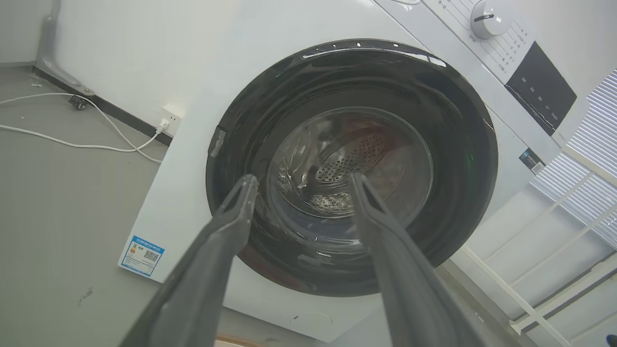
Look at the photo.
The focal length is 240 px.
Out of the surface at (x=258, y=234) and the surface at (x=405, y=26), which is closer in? Looking at the surface at (x=258, y=234) and the surface at (x=405, y=26), what sits nearer the lens is the surface at (x=405, y=26).
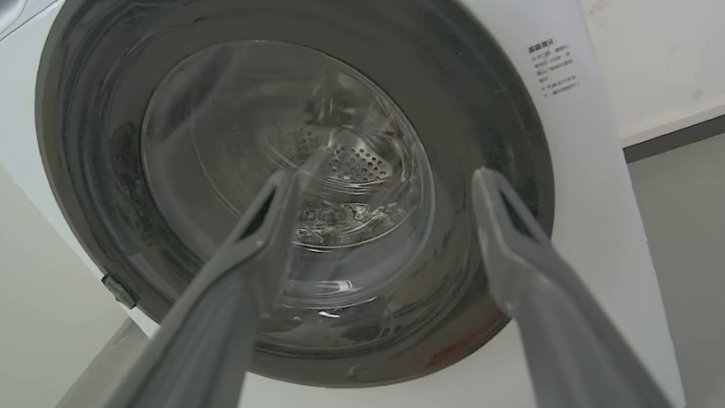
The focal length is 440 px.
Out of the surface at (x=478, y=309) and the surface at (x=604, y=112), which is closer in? Looking at the surface at (x=478, y=309) and the surface at (x=604, y=112), what sits nearer the lens is the surface at (x=604, y=112).
